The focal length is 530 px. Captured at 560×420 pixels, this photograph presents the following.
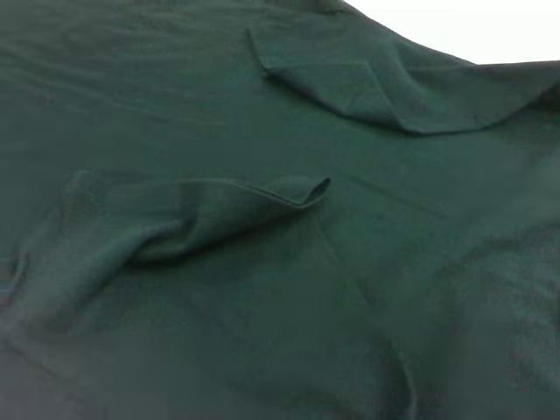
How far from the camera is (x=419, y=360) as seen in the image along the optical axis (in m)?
0.232

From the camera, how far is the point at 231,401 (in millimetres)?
215

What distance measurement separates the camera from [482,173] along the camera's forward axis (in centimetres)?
33.5

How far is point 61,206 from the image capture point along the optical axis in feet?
0.976

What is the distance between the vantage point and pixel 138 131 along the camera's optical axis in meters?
0.355

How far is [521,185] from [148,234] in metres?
0.223

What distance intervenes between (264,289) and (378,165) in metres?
0.126

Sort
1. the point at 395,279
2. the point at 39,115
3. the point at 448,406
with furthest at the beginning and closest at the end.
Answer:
1. the point at 39,115
2. the point at 395,279
3. the point at 448,406

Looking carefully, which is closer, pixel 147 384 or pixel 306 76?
pixel 147 384

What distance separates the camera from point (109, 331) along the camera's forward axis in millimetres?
237

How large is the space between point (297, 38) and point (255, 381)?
0.320 m

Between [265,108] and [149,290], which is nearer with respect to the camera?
[149,290]

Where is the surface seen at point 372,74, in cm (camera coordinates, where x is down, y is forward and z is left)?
(-10.6, 40.7, -7.5)

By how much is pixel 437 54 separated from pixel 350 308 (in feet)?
0.904

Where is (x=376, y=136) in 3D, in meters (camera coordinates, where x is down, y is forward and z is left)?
(-0.052, 0.361, -0.069)

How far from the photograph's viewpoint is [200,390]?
218 mm

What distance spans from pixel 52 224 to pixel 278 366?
14.7 centimetres

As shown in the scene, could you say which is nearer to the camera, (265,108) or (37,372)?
(37,372)

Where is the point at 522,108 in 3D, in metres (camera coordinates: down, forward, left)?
(-0.075, 0.387, -0.179)

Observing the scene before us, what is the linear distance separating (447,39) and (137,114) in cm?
28.2

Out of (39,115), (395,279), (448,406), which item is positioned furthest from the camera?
(39,115)

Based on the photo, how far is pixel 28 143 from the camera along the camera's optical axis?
0.341 meters

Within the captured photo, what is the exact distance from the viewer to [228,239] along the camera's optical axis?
282 millimetres
